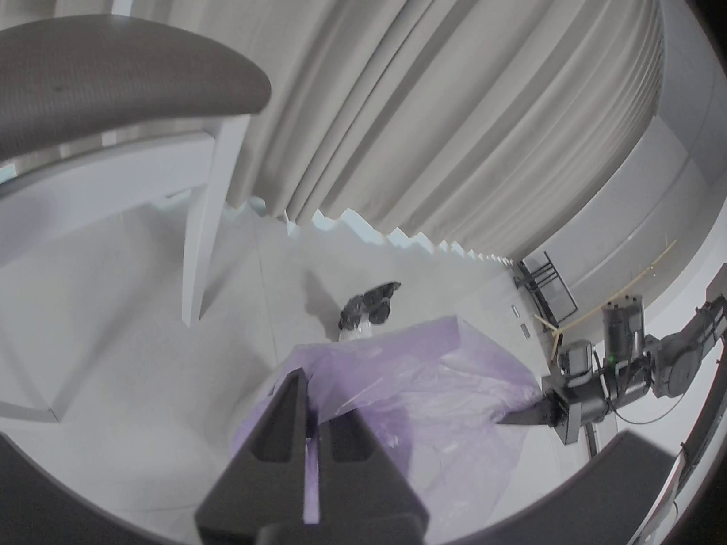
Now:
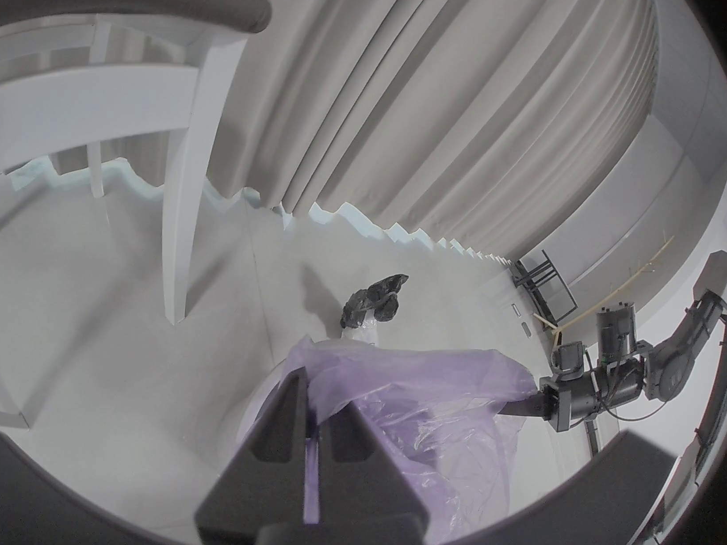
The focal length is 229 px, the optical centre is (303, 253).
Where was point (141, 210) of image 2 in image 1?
[155, 220]
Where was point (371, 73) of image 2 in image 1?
[371, 91]
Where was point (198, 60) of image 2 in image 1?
[214, 132]
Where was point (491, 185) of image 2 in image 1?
[491, 191]
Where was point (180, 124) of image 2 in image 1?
[201, 181]
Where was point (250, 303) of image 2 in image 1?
[256, 307]
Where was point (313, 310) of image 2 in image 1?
[314, 312]
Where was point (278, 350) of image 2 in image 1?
[282, 349]
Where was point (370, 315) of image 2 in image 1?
[365, 319]
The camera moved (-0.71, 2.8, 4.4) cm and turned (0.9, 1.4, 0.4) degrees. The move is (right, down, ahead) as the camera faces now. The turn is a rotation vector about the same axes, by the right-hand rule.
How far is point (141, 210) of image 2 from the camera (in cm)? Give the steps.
Same point in image 1: (155, 220)
Lens distortion: too large to triangulate
Depth ≈ 46.8 cm
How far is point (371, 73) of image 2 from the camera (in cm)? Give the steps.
Same point in image 1: (371, 91)
Lens distortion: too large to triangulate
Depth ≈ 39.1 cm
